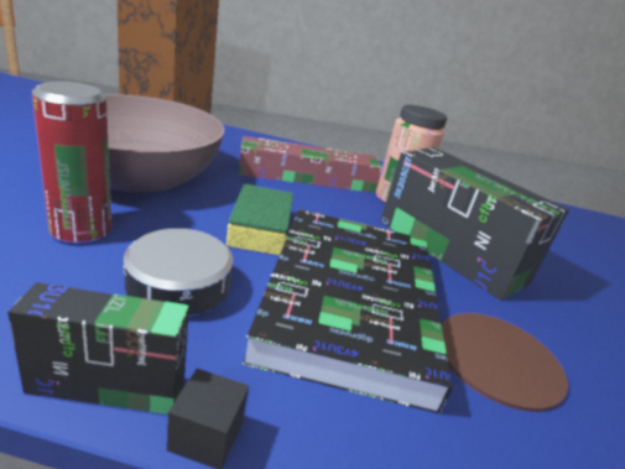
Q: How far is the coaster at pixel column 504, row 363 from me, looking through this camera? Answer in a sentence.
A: The picture puts the coaster at pixel column 504, row 363 at a depth of 36.1 cm.
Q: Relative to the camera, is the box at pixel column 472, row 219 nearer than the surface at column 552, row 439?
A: No.
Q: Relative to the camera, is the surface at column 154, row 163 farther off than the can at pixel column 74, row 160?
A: Yes.
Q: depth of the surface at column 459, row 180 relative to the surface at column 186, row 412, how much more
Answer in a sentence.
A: Along the optical axis, the surface at column 459, row 180 is offset behind the surface at column 186, row 412 by 22.2 cm.
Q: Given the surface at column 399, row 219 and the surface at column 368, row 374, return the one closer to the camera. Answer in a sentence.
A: The nearer to the camera, of the surface at column 399, row 219 and the surface at column 368, row 374, is the surface at column 368, row 374.
